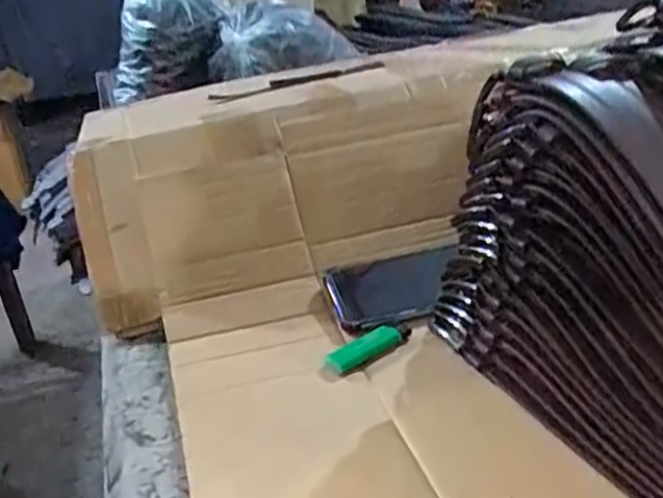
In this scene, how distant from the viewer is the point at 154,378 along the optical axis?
1.954ft

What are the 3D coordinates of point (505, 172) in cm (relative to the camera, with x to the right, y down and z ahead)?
(12.3, -5.4, 50.1)

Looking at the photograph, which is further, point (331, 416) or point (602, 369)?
point (331, 416)

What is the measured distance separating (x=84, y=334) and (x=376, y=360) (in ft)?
7.33

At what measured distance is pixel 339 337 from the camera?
616mm

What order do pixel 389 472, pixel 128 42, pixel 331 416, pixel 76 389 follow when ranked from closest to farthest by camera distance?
1. pixel 389 472
2. pixel 331 416
3. pixel 128 42
4. pixel 76 389

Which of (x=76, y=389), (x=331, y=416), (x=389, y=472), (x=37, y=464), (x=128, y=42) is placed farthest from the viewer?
(x=76, y=389)

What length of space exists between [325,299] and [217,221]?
0.14 m

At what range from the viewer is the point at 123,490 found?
1.520 ft

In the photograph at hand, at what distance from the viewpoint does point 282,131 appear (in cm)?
72.4

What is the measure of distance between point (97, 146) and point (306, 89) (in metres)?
0.27

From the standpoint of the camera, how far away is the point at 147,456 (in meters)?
0.49

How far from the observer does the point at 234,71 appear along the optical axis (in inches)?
52.35

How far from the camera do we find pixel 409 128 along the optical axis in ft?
2.45

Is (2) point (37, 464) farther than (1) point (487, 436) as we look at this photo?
Yes

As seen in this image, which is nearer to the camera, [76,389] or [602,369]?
[602,369]

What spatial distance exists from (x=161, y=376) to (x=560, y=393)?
1.051 ft

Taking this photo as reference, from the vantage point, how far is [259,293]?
0.67 metres

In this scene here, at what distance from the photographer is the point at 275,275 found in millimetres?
679

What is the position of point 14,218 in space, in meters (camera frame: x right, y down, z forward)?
(-1.046, -0.101, 2.264)

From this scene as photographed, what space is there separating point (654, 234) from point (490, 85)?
6.38 inches

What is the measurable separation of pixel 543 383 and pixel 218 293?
313 millimetres

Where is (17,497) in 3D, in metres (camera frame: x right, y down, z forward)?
(-0.794, 0.627, 1.735)
